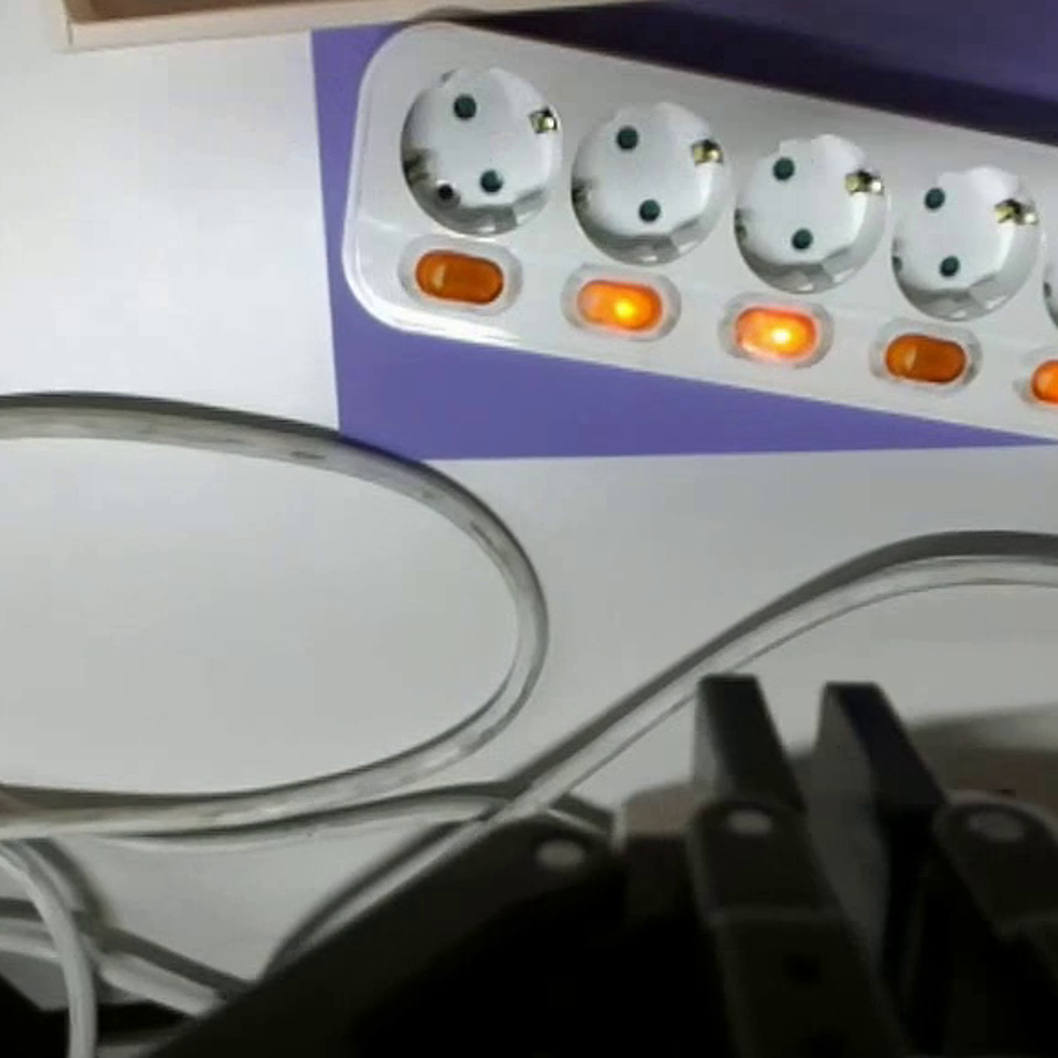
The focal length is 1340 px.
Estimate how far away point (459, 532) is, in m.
0.410
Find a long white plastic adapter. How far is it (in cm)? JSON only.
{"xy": [932, 258], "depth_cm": 36.3}
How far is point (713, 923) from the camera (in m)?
0.106
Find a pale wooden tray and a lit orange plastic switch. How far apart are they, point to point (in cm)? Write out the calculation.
Pale wooden tray: pixel (256, 17), depth ≈ 32.6 cm
Lit orange plastic switch: pixel (777, 333), depth ≈ 35.5 cm
Difference in the image plane ≈ 14.9 cm
Depth difference = 35.5 - 32.6 = 2.9 cm
Total distance = √(difference in the image plane² + depth difference²) = √(14.9² + 2.9²) = 15.2 cm
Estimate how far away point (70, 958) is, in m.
0.441
